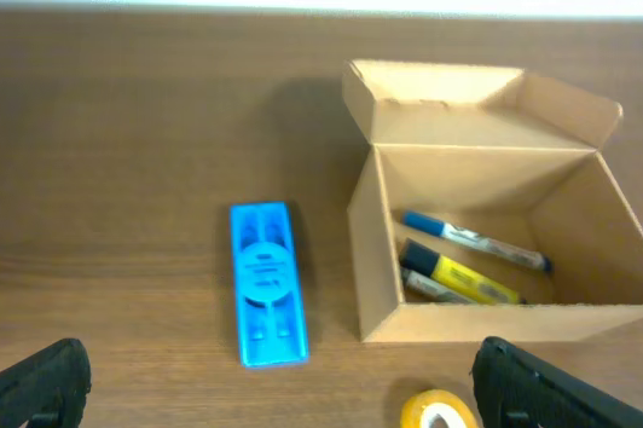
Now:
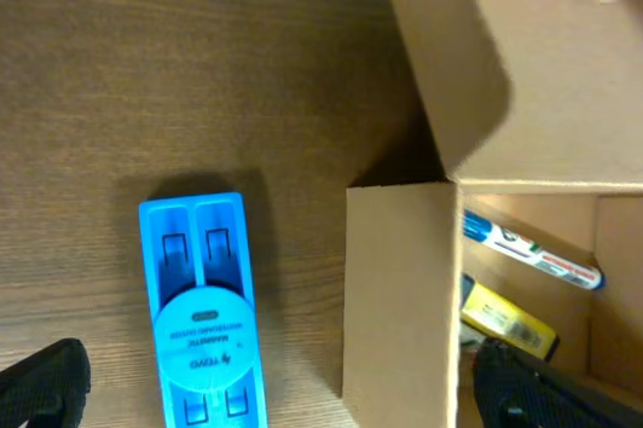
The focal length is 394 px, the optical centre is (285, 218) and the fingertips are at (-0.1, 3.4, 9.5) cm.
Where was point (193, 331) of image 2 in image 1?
[257, 264]
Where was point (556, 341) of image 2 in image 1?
[521, 299]
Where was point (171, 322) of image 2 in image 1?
[245, 259]
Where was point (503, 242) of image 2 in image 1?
[454, 231]
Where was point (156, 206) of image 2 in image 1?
[240, 207]
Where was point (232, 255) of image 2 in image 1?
[280, 233]
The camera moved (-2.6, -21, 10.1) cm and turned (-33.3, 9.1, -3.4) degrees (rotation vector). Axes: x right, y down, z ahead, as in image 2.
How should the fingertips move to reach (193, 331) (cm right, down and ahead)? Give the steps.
Same point in image 1: (257, 264)
Lens distortion: small
With the camera's turn undone = (257, 264) rotated by (33.3, -9.1, 3.4) degrees = (189, 14)
Parallax in y = 14 - 331 = -317 px
Pixels from centre = 14 - 218 = -204 px
Depth = (focal length × move down - pixels from centre × move ahead) / parallax = (394 × (-21) - (-204) × 10.1) / (-317) = (-8274 - (-2060.4)) / (-317) = -6213.6 / (-317) = 19.6 cm
Right of the camera = (x - centre x) × depth / focal length = (193 - 285) × 19.6 / 394 = -4.6 cm
Down from the camera = (y - centre y) × depth / focal length = (331 - 218) × 19.6 / 394 = 5.6 cm
Offset = (right, down, depth) - fingertips = (-4.6, 5.6, 19.6) - (-0.1, 3.4, 9.5) = (-4.5, 2.2, 10.1) cm
Would closing now pinch that exact spot? no
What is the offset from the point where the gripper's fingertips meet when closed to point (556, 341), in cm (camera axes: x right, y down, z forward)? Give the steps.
Same point in image 1: (521, 299)
Lens distortion: small
With the camera's turn undone = (521, 299) rotated by (33.3, -9.1, 3.4) degrees = (452, 76)
Parallax in y = 76 - 341 = -265 px
Pixels from centre = 76 - 218 = -142 px
Depth = (focal length × move down - pixels from centre × move ahead) / parallax = (394 × (-21) - (-142) × 10.1) / (-265) = (-8274 - (-1434.2)) / (-265) = -6839.8 / (-265) = 25.8 cm
Right of the camera ≈ 18.0 cm
Down from the camera ≈ 8.2 cm
Offset = (right, down, depth) - fingertips = (18.0, 8.2, 25.8) - (-0.1, 3.4, 9.5) = (18.1, 4.8, 16.3) cm
Would closing now pinch that exact spot? no
